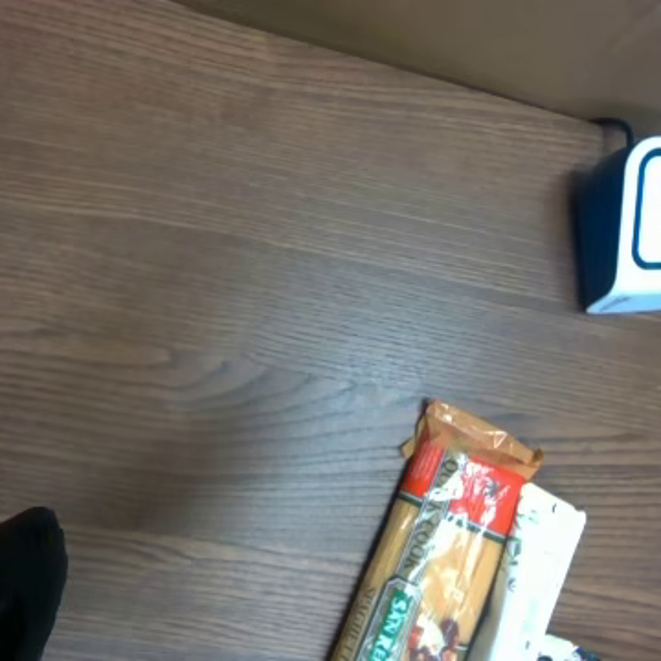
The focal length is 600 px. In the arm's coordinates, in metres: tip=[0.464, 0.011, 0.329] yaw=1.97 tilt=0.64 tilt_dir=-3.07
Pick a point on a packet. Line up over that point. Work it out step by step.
Packet: pixel (417, 604)
Going straight down, the gripper lands at: (254, 449)
Error right in the image ≈ 0.110 m
Error up in the image ≈ -0.102 m
Image right, in the arm's axes = (cos(yaw), sin(yaw)) = (cos(1.97), sin(1.97)) = (-0.389, 0.921)
Image up, in the arm's axes = (-sin(yaw), cos(yaw)) = (-0.921, -0.389)
Move = error right × image right + error up × image up = 0.110 × (-0.389, 0.921) + (-0.102) × (-0.921, -0.389) = (0.051, 0.141) m
Target = tip + move = (0.464, 0.011) + (0.051, 0.141) = (0.515, 0.152) m
Distance to move = √(0.051² + 0.141²) = 0.150 m
Lined up before the move (within 0.02 m)? 0.150 ≥ 0.02, so no
